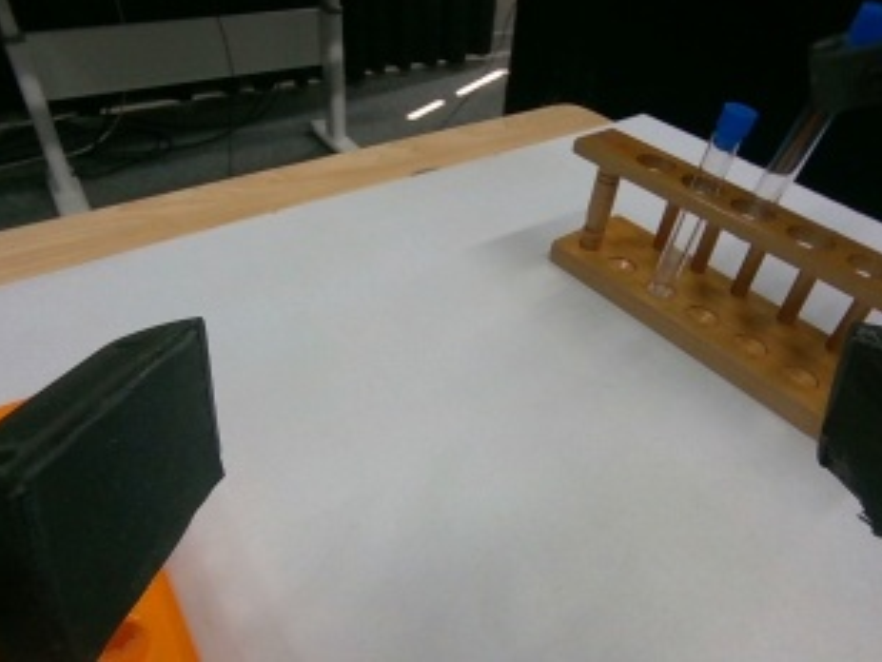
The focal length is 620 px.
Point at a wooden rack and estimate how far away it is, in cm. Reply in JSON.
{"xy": [746, 335], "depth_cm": 34.5}
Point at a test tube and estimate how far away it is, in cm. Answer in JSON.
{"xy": [737, 115], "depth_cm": 30.0}
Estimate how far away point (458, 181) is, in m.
0.488
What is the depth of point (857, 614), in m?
0.239
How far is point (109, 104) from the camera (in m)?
1.898
